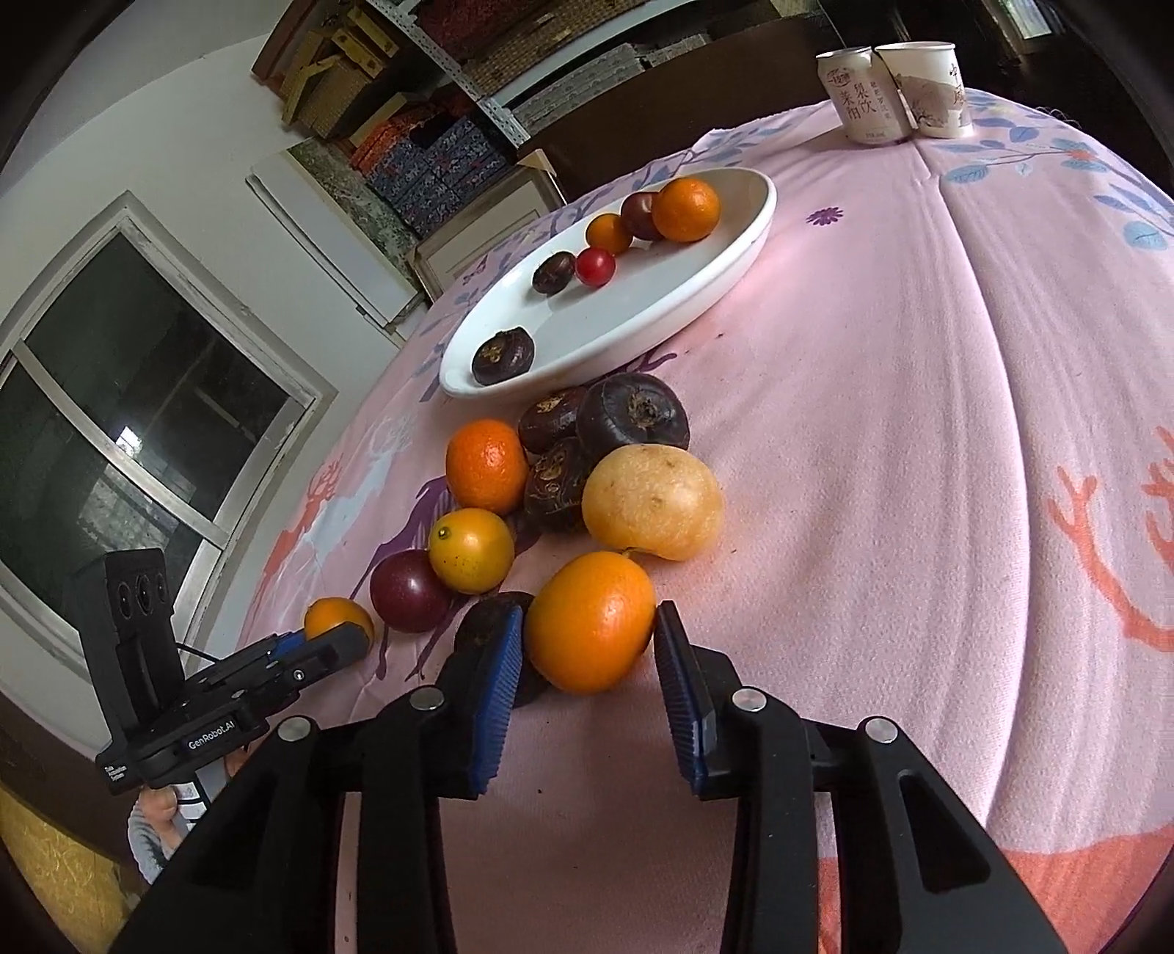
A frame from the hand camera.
Operator: Estimate the yellow fruit at (470, 544)'s real width, not how big it looks in the image. Use mm. Just the number.
Robot: 35
Operator: Depth of the red fruit at (593, 266) from the viewer? Use mm. Just the number.
Robot: 281
Operator: Give me the direct distance from the yellow fruit at (470, 544) to the dark chestnut at (507, 356). Use mm. Just the number.
Robot: 133
